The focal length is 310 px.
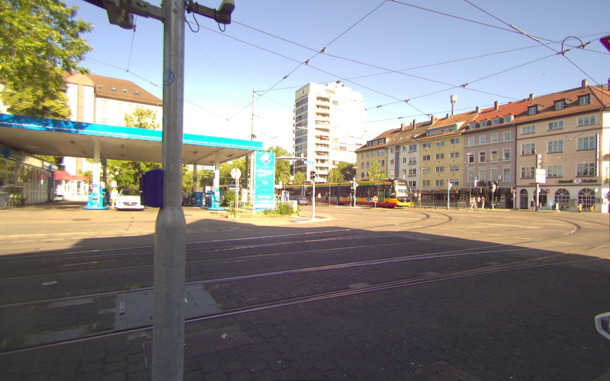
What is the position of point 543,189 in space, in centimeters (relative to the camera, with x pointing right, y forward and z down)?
(3815, 5049, -59)

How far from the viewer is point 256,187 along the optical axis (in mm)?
19697

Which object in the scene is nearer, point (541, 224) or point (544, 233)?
point (544, 233)

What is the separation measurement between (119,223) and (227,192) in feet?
70.7

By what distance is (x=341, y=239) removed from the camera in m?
9.25

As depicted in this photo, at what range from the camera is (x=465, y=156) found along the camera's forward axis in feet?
206

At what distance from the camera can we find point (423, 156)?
234 feet

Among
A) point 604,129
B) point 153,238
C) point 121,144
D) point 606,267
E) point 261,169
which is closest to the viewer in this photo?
point 606,267

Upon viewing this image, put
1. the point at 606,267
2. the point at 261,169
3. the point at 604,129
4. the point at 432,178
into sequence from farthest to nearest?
the point at 432,178, the point at 604,129, the point at 261,169, the point at 606,267

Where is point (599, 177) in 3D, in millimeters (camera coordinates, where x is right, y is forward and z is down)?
(41998, 44892, -2181)

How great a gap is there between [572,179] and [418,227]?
4974 centimetres

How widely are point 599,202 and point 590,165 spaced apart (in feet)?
17.4

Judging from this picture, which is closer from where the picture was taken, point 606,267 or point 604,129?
point 606,267

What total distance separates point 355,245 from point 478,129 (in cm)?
6256

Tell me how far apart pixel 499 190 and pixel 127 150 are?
58800 millimetres

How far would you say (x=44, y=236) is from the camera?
10129mm

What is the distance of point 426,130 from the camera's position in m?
71.6

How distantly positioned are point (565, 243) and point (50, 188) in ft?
143

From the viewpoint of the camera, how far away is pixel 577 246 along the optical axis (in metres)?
8.91

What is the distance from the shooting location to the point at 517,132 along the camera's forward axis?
5458cm

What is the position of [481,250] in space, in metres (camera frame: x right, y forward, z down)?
(4.36, 7.81, 1.40)

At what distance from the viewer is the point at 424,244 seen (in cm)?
846
